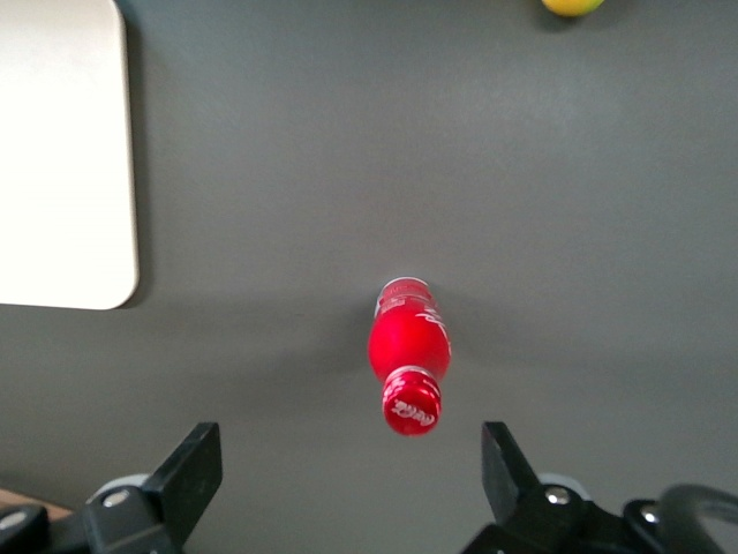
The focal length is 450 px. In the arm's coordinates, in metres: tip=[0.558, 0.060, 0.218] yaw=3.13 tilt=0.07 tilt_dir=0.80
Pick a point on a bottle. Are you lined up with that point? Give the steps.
Bottle: at (406, 346)
Where the gripper would land: (374, 299)
Gap right in the picture ≈ 0.023 m
Gap up in the picture ≈ 0.006 m (as if seen from straight overhead; perspective puts the point's pixel below the landing spot)
Picture right, in the arm's axes = (cos(yaw), sin(yaw)) = (cos(3.13), sin(3.13)) = (-1.000, 0.012)
Picture up, in the arm's axes = (-sin(yaw), cos(yaw)) = (-0.012, -1.000)
Move = gap right × picture right + gap up × picture up = 0.023 × (-1.000, 0.012) + 0.006 × (-0.012, -1.000) = (-0.023, -0.006) m
Goal = tip + move = (0.558, 0.060) + (-0.023, -0.006) = (0.535, 0.054) m
Distance to move = √((-0.023)² + (-0.006)²) = 0.024 m
Lined up (within 0.02 m)? 0.024 ≥ 0.02, so no
